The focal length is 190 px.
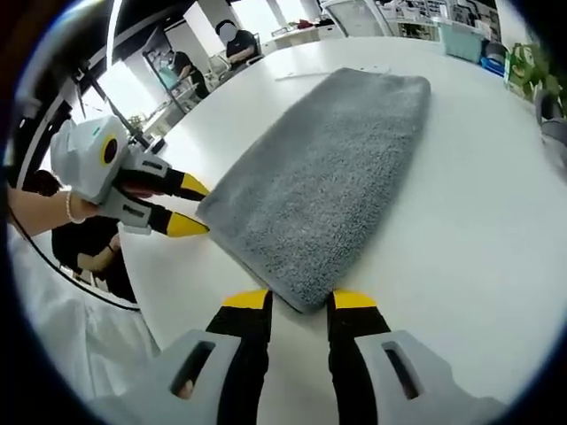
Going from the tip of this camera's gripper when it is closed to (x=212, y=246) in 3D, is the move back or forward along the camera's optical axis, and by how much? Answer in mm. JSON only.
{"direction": "forward", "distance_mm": 54}

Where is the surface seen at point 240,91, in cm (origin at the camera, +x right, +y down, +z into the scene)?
(-16.3, -35.5, 48.4)

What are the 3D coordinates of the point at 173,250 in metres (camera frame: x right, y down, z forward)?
(-0.158, 0.058, 0.205)

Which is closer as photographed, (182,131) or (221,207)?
(221,207)

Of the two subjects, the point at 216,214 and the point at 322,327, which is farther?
the point at 216,214

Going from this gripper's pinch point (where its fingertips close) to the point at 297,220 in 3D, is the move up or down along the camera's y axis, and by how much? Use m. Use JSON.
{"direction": "up", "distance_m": 0.044}

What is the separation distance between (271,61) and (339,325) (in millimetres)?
924

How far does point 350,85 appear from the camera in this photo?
23.5 cm

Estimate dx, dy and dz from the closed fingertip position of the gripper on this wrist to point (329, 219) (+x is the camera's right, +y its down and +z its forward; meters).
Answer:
(0.015, -0.046, 0.006)

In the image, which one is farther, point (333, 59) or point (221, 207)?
point (333, 59)

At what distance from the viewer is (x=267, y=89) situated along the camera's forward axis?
0.39 meters

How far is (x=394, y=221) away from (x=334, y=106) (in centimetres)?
16.5

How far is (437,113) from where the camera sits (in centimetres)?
17.2

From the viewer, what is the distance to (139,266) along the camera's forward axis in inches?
8.60

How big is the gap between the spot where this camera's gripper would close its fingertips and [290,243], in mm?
32

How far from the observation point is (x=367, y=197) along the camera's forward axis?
0.444 feet

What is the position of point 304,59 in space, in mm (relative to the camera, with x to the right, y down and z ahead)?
(37, -494, 489)

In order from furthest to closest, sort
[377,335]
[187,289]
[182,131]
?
[182,131], [187,289], [377,335]

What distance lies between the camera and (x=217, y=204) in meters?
0.19

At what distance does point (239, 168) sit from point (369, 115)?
16.2 cm

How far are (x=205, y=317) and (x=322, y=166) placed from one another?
182 millimetres

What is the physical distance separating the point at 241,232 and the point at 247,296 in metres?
0.08

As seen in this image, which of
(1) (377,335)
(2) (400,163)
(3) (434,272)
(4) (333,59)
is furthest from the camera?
(4) (333,59)

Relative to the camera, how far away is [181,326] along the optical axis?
0.464 feet

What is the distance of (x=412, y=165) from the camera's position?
14.8 cm

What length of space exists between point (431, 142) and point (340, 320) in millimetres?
193

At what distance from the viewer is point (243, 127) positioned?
12.19 inches
